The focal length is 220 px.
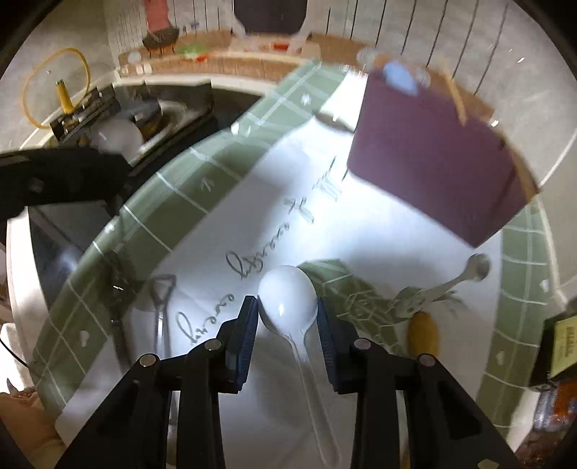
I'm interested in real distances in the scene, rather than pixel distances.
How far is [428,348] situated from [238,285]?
0.150m

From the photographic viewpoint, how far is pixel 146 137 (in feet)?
0.734

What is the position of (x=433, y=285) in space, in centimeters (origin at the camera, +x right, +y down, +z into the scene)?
(12.4, 3.5, 15.9)

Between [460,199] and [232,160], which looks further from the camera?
[232,160]

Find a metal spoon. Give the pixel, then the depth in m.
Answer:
(449,285), 0.159 m

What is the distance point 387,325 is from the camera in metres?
0.143

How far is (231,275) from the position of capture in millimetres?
157

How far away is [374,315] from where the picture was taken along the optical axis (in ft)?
0.483

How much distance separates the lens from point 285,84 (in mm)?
255

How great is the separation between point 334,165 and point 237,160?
0.328 feet

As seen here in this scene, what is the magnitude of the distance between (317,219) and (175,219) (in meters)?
0.124

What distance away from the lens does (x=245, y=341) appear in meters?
0.083

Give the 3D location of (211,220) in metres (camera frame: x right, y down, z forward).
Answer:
(-0.064, -0.020, 0.180)

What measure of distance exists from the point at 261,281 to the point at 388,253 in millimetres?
106

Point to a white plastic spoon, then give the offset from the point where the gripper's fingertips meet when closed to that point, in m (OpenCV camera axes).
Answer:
(287, 299), offset (-0.001, -0.004, 0.000)

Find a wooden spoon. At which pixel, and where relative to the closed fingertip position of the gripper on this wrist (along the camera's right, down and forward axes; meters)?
(423, 334), offset (0.100, 0.030, 0.005)

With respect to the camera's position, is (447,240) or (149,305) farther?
(447,240)

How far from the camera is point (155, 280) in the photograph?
15.0cm

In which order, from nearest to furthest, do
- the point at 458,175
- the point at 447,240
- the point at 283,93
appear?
the point at 458,175 < the point at 447,240 < the point at 283,93

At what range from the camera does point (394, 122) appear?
142mm
